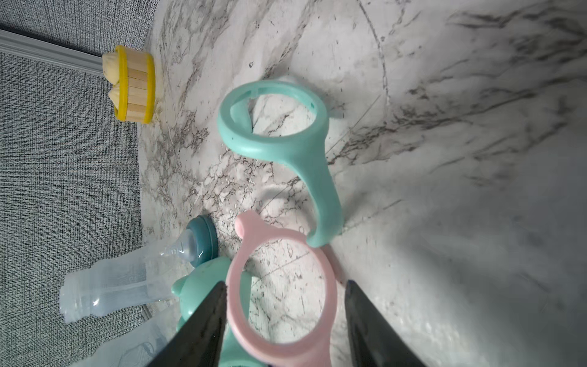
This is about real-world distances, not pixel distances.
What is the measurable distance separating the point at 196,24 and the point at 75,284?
0.349m

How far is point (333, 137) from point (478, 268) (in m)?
0.094

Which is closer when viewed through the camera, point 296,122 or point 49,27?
point 296,122

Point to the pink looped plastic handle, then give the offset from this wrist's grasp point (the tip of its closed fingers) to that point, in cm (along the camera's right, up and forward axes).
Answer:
(329, 292), offset (2.6, -1.6, 3.3)

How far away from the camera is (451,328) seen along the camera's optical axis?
3.72 inches

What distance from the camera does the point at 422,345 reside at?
10.3cm

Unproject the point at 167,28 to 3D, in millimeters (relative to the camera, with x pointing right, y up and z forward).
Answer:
(-239, 281, 413)

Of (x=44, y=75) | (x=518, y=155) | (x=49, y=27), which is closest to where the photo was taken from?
(x=518, y=155)

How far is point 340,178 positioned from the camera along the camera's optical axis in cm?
13.5

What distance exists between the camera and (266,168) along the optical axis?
19.2 centimetres

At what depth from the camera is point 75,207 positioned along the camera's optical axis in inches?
24.47

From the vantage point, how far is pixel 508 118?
80 mm

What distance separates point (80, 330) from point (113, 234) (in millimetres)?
256

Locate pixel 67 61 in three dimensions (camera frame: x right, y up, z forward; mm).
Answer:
(-672, 335, 631)

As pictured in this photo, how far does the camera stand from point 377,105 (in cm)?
11.7

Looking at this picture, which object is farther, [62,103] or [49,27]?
[62,103]

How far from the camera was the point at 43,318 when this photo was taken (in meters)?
0.558

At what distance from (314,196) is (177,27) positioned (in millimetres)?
416
